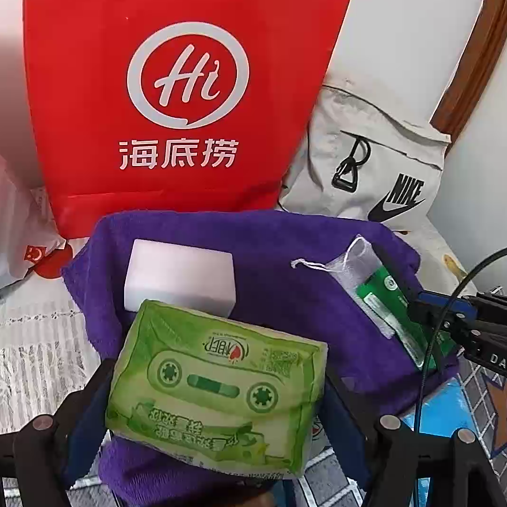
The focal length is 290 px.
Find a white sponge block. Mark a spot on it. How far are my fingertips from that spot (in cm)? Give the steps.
Where the fingertips would meet: at (214, 363), depth ≈ 13.1 cm
White sponge block: at (180, 280), depth ≈ 21.1 cm
Ahead = object depth - fingertip depth = 21.1 - 13.1 = 8.0 cm
Right of the fingertips ≈ -2.5 cm
Down from the fingertips ≈ -3.9 cm
Total distance = √(ahead² + right² + down²) = √(8.0² + (-2.5)² + (-3.9)²) = 9.2 cm
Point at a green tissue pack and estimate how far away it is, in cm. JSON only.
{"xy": [220, 380], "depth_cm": 9.3}
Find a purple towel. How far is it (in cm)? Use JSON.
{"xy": [268, 261], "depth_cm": 28.6}
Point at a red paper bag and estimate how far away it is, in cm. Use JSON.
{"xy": [173, 90], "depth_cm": 16.8}
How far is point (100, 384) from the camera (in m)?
0.091
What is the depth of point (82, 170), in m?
0.203
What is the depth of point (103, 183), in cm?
22.0
